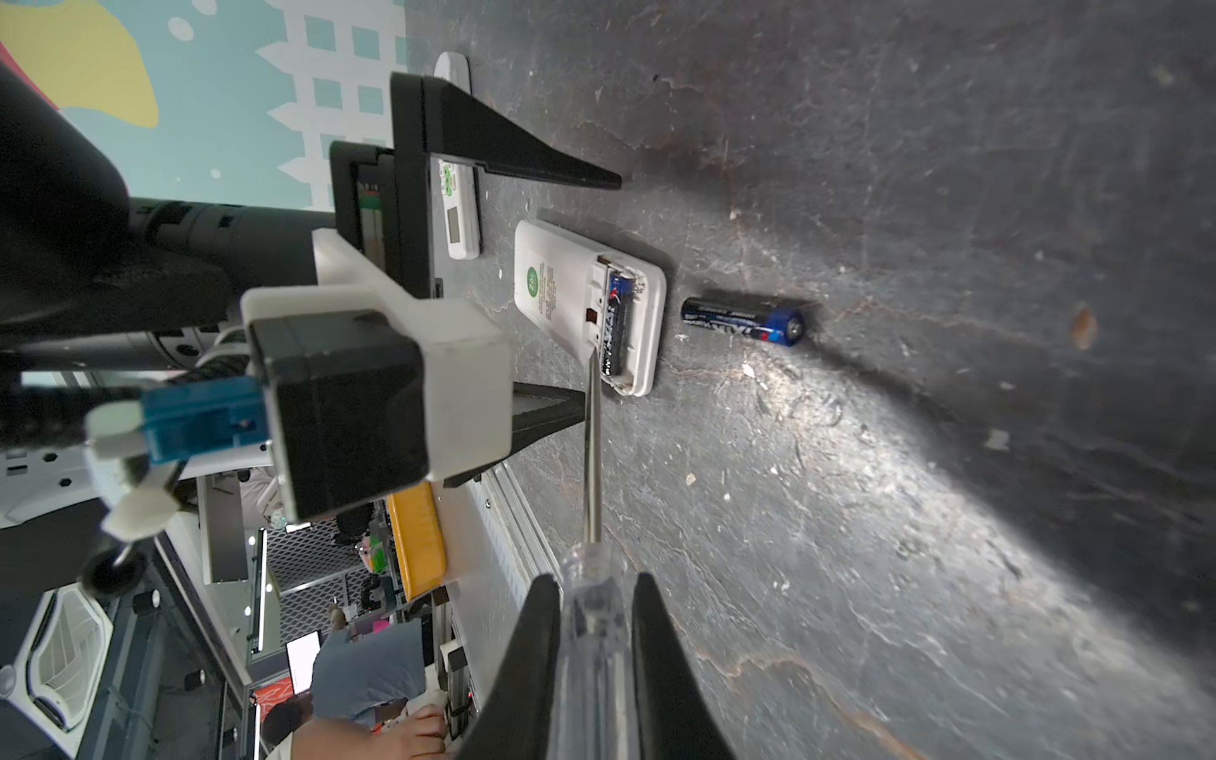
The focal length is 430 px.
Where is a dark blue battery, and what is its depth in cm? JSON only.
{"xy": [779, 325], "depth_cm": 12.1}
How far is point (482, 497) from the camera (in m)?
0.468
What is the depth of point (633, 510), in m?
0.216
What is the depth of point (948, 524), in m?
0.100
